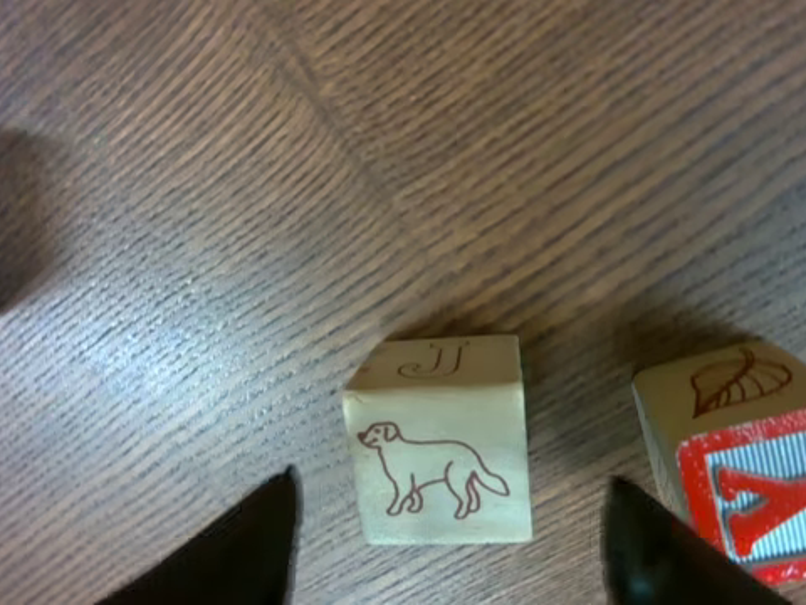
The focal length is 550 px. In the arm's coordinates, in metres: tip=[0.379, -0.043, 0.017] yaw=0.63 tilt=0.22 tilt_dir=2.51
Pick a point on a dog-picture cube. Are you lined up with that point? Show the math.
Dog-picture cube: at (432, 397)
Going straight down, the gripper lands at: (450, 501)
Gap right in the picture ≈ -0.003 m
Gap up in the picture ≈ 0.020 m
Picture right, in the arm's axes = (cos(yaw), sin(yaw)) = (cos(0.63), sin(0.63)) = (0.808, 0.589)
Picture up, in the arm's axes = (-sin(yaw), cos(yaw)) = (-0.589, 0.808)
Move = gap right · picture right + gap up · picture up = -0.003 · (0.808, 0.589) + 0.020 · (-0.589, 0.808) = (-0.014, 0.014) m
Goal = tip + move = (0.379, -0.043) + (-0.014, 0.014) = (0.365, -0.029) m
Length of the move = √((-0.014)² + 0.014²) = 0.01980 m
Lined up (within 0.02 m)? 0.01980 < 0.02, so yes
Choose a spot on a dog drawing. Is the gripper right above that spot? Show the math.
Dog drawing: at (420, 462)
Going straight down, the gripper lands at: (450, 501)
Gap right in the picture ≈ -0.005 m
Gap up in the picture ≈ 0.009 m
Picture right, in the arm's axes = (cos(yaw), sin(yaw)) = (cos(0.63), sin(0.63)) = (0.808, 0.589)
Picture up, in the arm's axes = (-sin(yaw), cos(yaw)) = (-0.589, 0.808)
Move = gap right · picture right + gap up · picture up = -0.005 · (0.808, 0.589) + 0.009 · (-0.589, 0.808) = (-0.009, 0.004) m
Goal = tip + move = (0.379, -0.043) + (-0.009, 0.004) = (0.370, -0.039) m
Length of the move = √((-0.009)² + 0.004²) = 0.010 m
Lined up (within 0.02 m)? 0.010 < 0.02, so yes
